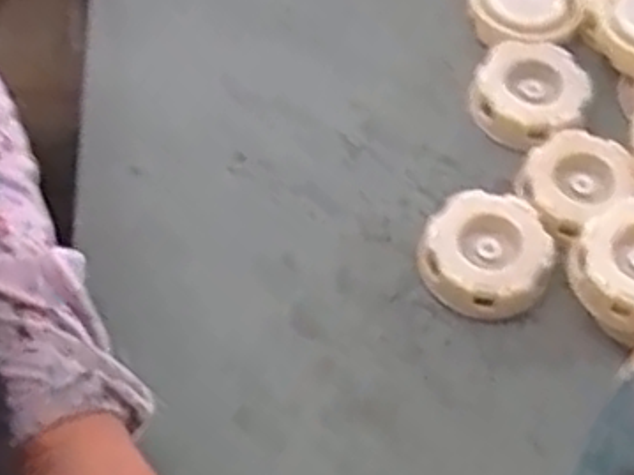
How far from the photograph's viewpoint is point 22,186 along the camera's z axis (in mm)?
448

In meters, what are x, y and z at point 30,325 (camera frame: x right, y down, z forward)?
(-0.106, 0.034, 0.405)

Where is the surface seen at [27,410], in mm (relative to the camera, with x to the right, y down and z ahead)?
(-103, 63, 385)

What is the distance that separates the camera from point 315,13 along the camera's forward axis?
0.595 metres

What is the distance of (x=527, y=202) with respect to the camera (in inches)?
19.72

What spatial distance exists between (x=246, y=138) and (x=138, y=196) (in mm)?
62

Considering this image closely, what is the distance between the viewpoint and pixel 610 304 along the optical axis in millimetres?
453

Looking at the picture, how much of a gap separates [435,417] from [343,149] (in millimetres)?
155

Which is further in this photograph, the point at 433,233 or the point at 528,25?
the point at 528,25

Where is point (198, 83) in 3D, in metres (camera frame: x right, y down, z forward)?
(-0.059, -0.078, 0.556)

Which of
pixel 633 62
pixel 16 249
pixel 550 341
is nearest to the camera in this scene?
pixel 16 249

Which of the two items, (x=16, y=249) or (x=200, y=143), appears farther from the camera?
(x=200, y=143)

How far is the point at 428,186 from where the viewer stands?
518 millimetres

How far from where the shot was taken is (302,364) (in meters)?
0.472

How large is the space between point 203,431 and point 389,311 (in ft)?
0.337

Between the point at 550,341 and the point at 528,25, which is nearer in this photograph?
the point at 550,341

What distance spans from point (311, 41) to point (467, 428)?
0.788 feet

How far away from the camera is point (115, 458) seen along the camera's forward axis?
0.386 meters

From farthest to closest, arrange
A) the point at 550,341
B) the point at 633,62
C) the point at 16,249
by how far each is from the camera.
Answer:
the point at 633,62, the point at 550,341, the point at 16,249

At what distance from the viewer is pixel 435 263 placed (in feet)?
1.589

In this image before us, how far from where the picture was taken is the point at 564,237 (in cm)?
49.6

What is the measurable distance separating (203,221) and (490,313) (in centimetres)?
14.5

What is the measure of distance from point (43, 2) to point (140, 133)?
0.393m
